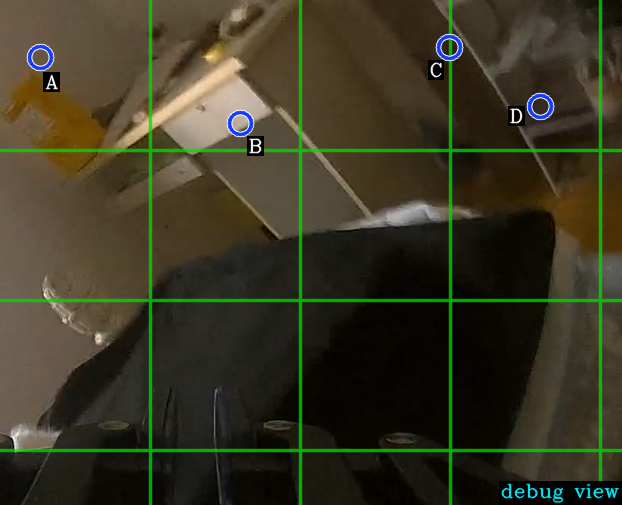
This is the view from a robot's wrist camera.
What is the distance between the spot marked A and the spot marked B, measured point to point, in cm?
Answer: 87
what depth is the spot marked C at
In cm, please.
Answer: 121
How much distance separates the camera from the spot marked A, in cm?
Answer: 152
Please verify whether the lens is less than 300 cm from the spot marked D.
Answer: yes
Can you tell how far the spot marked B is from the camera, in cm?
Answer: 110
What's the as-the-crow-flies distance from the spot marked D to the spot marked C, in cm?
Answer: 24
